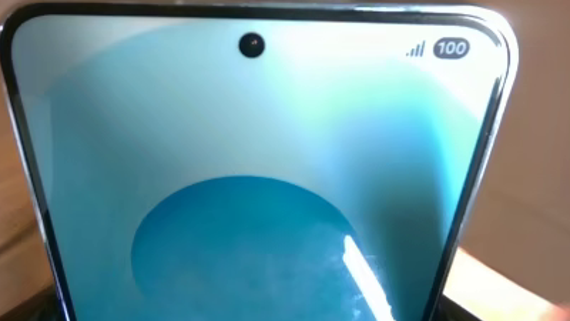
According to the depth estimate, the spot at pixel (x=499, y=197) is 33.6in from the camera.
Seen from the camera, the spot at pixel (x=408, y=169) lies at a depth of 3.0in.
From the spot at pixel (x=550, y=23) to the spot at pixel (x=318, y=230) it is 31.4in.
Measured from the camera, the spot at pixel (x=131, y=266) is 3.3in away.
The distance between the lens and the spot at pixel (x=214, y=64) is 2.7in.
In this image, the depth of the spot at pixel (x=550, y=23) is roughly 28.9in.
